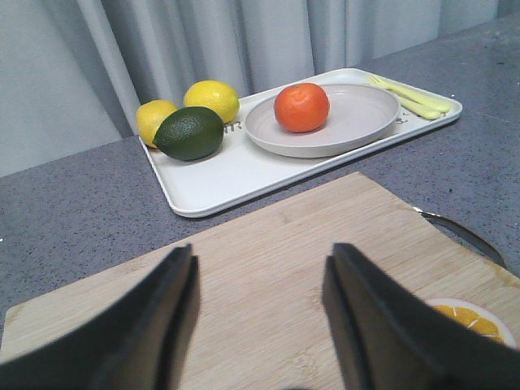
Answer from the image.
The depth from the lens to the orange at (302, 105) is 49 cm.
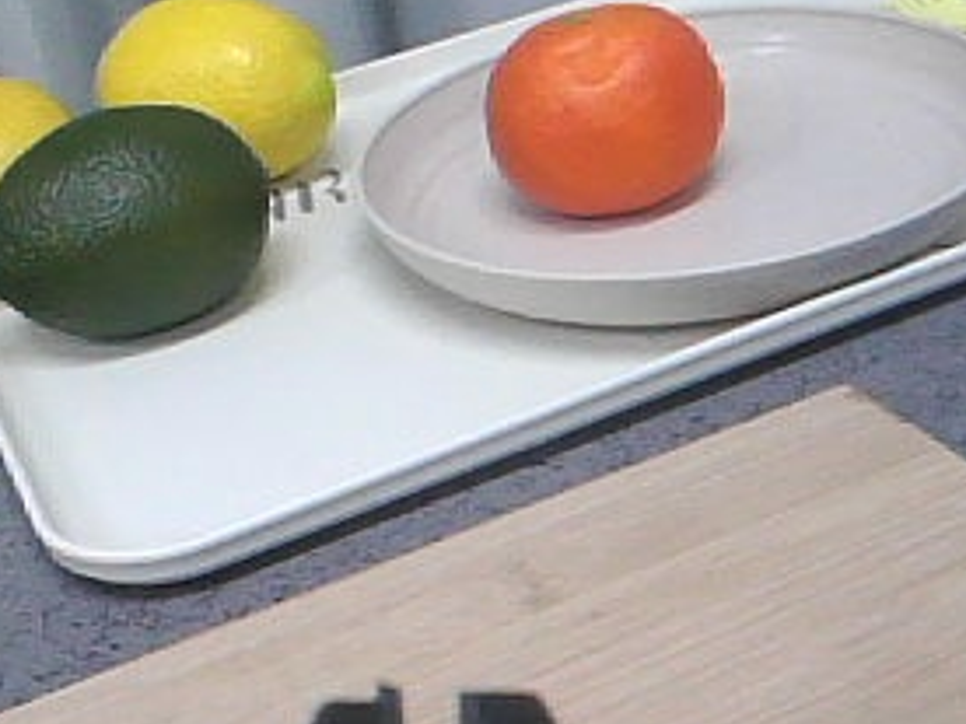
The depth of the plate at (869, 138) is 55 cm.
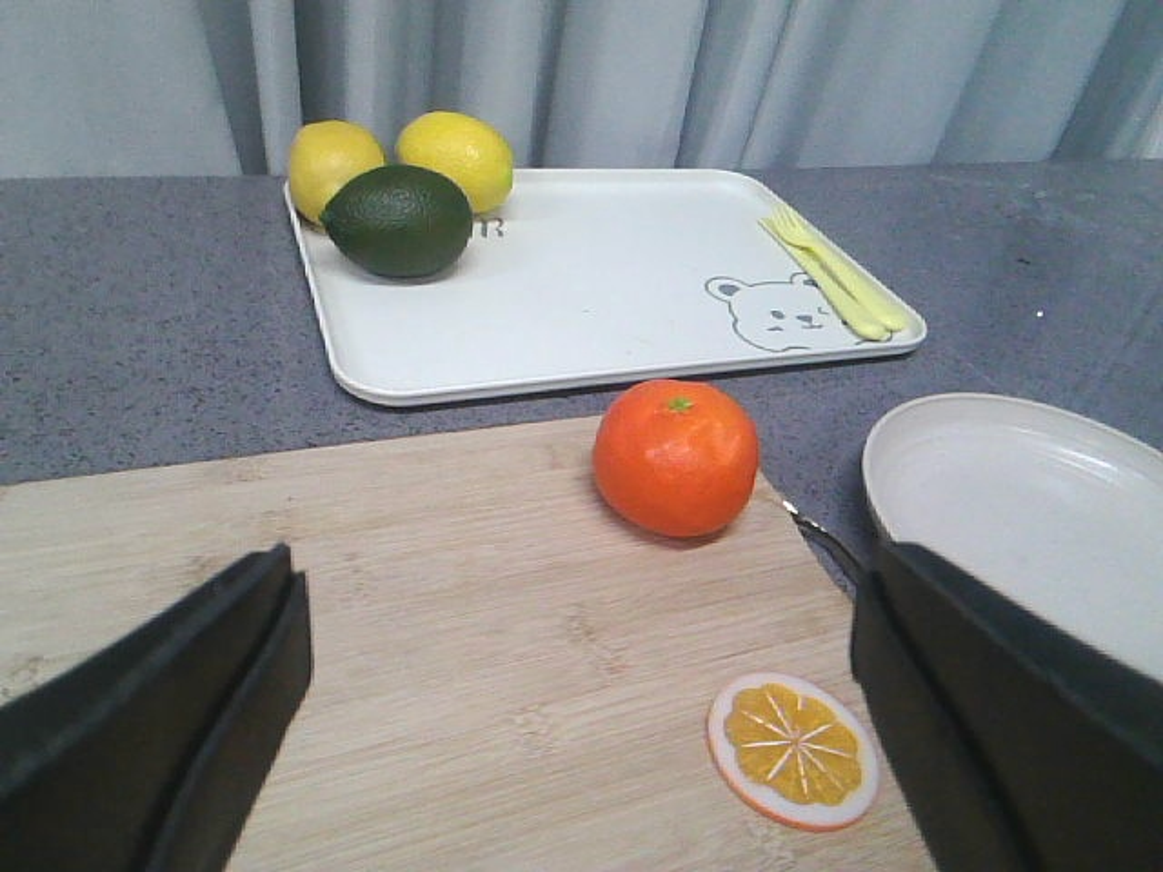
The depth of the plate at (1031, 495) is 46 cm.
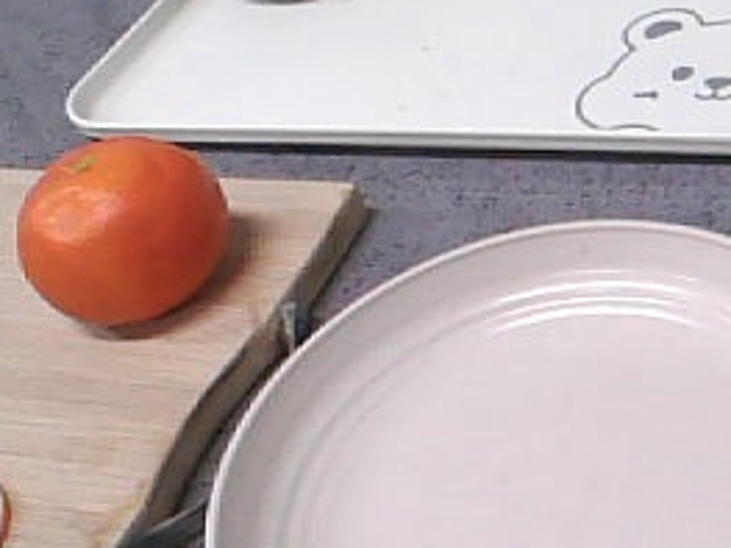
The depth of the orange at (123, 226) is 46 cm.
